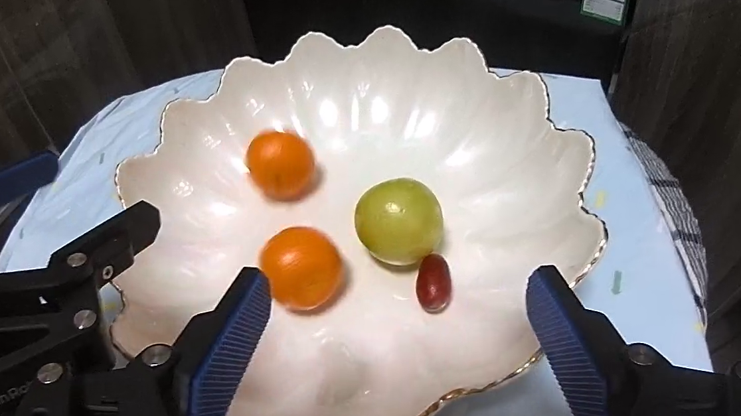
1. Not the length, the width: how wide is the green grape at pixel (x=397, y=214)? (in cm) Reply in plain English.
The breadth of the green grape at pixel (x=397, y=214) is about 4.7 cm.
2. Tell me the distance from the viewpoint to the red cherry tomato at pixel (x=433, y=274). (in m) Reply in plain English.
In this image, the depth of the red cherry tomato at pixel (x=433, y=274) is roughly 0.213 m.
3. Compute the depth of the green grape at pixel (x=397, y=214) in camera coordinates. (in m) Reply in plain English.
The depth of the green grape at pixel (x=397, y=214) is 0.210 m.
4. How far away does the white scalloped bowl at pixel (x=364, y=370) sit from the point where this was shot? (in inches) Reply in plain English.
From the viewpoint of this photo, the white scalloped bowl at pixel (x=364, y=370) is 7.4 in away.
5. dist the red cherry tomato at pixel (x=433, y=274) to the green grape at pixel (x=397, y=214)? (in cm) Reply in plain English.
The distance separating the red cherry tomato at pixel (x=433, y=274) and the green grape at pixel (x=397, y=214) is roughly 3.8 cm.
